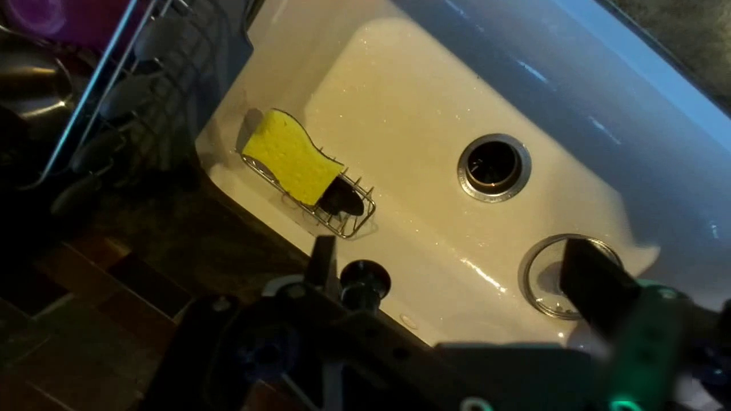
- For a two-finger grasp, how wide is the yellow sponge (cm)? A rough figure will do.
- ~7 centimetres
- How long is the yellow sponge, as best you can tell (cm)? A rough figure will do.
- ~11 centimetres
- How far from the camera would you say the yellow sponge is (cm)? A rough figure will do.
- ~53 centimetres
